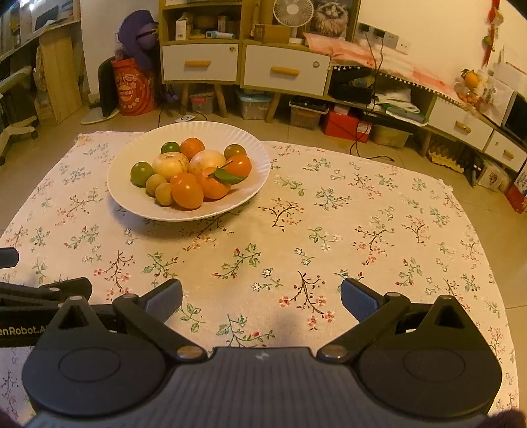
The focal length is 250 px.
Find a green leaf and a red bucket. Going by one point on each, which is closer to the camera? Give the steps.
Green leaf: at (222, 175), depth: about 25.5 cm
Red bucket: at (136, 85), depth: about 102.0 cm
Depths: 25.5 < 102.0
Closer to the camera: green leaf
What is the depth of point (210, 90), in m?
1.052
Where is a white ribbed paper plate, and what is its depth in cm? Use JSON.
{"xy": [216, 136], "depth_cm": 35.0}
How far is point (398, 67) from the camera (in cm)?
81.0
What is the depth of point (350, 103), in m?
0.959
